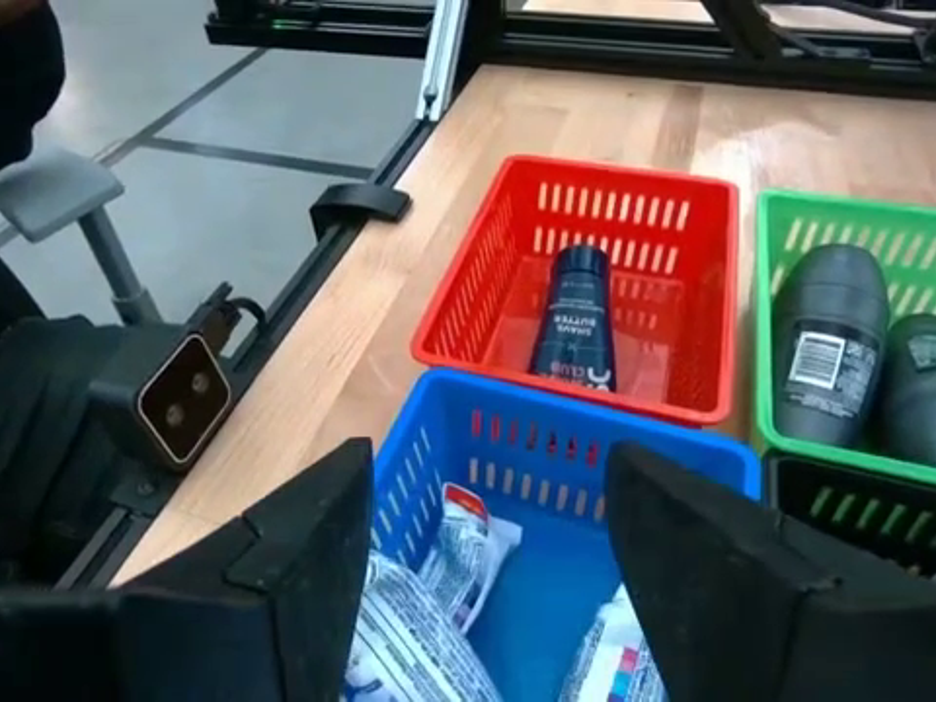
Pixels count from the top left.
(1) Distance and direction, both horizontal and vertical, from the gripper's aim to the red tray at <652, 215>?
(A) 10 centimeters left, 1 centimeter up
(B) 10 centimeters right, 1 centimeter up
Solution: (B) 10 centimeters right, 1 centimeter up
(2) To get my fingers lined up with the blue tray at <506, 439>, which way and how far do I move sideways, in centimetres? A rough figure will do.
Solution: 2 centimeters right
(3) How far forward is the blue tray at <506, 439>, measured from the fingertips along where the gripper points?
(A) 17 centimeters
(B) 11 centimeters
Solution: (B) 11 centimeters
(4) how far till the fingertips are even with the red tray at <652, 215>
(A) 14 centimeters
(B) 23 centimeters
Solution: (B) 23 centimeters
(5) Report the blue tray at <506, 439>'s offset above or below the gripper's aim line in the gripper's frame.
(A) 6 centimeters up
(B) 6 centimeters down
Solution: (B) 6 centimeters down
